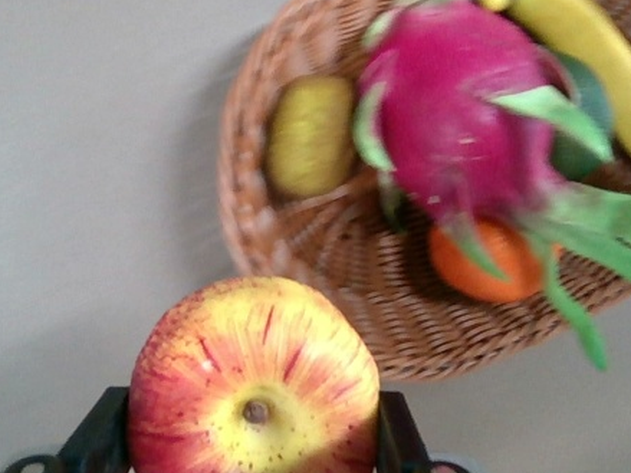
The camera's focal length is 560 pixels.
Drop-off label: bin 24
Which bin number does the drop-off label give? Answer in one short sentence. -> The label gives bin 24.
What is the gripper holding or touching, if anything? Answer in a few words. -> A red and yellow apple.
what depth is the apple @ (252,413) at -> 0.136 m
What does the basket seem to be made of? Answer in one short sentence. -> The basket seems to be made of woven wicker.
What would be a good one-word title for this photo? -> Fruit
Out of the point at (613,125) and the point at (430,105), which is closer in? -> the point at (430,105)
